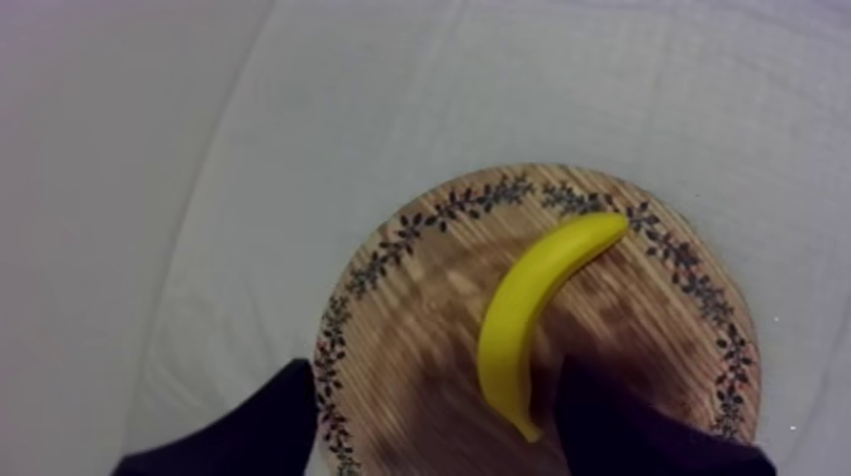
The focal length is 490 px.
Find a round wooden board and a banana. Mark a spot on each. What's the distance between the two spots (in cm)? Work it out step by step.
Round wooden board: at (645, 317), depth ≈ 30.0 cm
Banana: at (571, 244), depth ≈ 30.5 cm
Gap across the image ≈ 7.1 cm
Depth gap = 30.5 - 30.0 = 0.5 cm
Total distance = √(gap across the image² + depth gap²) = √(7.1² + 0.5²) = 7.1 cm
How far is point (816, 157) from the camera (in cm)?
26.5
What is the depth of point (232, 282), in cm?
45.2
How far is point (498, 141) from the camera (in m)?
0.365
